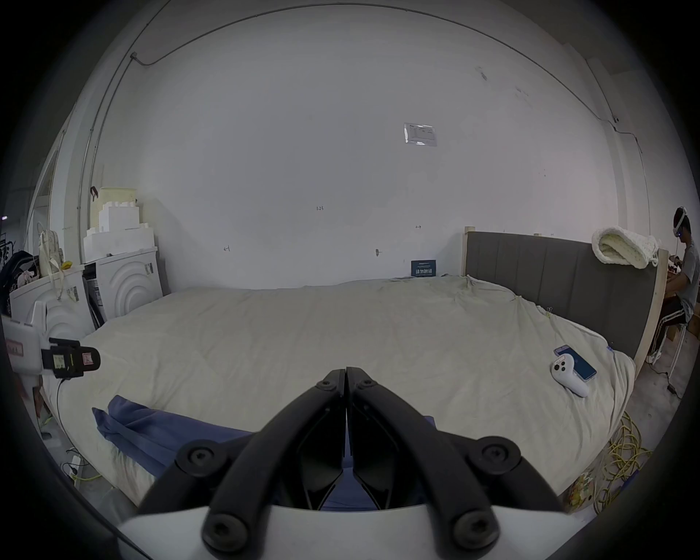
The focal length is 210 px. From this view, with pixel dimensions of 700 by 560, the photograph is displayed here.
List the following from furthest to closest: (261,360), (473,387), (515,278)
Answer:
(515,278)
(261,360)
(473,387)

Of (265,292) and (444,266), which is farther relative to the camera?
(444,266)

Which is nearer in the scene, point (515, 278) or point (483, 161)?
point (515, 278)

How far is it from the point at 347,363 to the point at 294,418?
0.44m

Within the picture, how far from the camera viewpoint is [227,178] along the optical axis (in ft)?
3.60

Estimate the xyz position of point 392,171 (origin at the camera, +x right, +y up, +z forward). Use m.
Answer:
(0.262, 0.676, 1.150)

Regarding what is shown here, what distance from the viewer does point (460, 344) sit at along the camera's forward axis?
506mm

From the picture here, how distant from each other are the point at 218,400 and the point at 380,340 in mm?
444

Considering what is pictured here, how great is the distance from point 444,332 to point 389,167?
1.03 meters

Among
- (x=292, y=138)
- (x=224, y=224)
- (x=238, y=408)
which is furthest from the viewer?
(x=224, y=224)

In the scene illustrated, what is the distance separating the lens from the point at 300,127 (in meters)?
1.05

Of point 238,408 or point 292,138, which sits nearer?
point 238,408

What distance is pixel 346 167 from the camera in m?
1.14

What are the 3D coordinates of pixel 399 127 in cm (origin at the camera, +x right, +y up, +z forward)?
(31.7, 99.1, 107.7)

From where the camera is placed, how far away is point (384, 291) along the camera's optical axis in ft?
3.30

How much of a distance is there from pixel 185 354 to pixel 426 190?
1.45m

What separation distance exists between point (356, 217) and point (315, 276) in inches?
17.38

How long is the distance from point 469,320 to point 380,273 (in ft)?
2.38

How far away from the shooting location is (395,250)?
1266 millimetres

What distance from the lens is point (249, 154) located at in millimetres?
1072

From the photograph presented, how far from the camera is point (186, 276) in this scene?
1225 millimetres

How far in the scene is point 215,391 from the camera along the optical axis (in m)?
0.35

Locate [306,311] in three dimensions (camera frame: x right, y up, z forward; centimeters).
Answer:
(-17.7, -12.4, 81.3)
